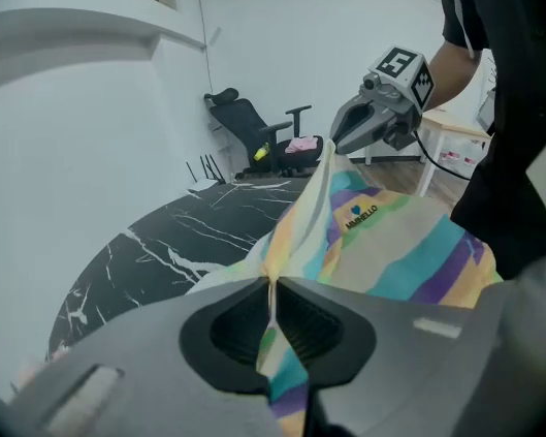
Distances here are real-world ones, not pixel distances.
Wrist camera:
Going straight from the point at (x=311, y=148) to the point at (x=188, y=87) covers 41.7in.
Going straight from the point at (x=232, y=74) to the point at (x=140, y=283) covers 66.8in.
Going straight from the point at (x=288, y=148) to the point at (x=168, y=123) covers 34.7in.
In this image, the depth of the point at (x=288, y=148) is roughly 44.2in.
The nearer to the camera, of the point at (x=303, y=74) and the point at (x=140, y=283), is the point at (x=140, y=283).
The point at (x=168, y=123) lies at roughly 31.2in from the camera.
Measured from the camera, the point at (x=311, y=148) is 42.0in away.
